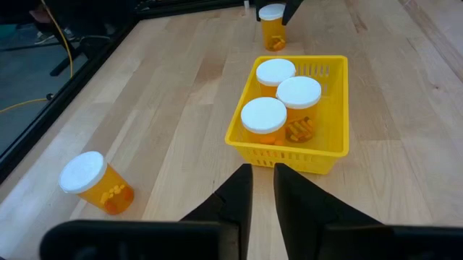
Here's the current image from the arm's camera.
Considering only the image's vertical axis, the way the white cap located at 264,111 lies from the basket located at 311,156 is up.
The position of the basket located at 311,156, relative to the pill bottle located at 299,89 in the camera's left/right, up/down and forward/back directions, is 1mm to the right, 66mm down and 32mm back.
